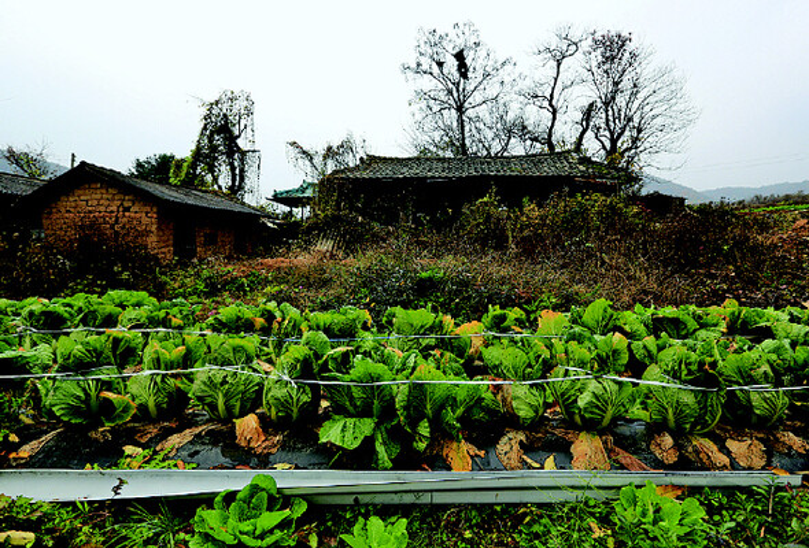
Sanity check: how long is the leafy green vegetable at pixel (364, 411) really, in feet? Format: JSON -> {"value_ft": 1.5}
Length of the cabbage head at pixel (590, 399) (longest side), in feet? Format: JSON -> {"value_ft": 1.2}
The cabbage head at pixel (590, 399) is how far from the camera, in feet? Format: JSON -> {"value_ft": 6.7}
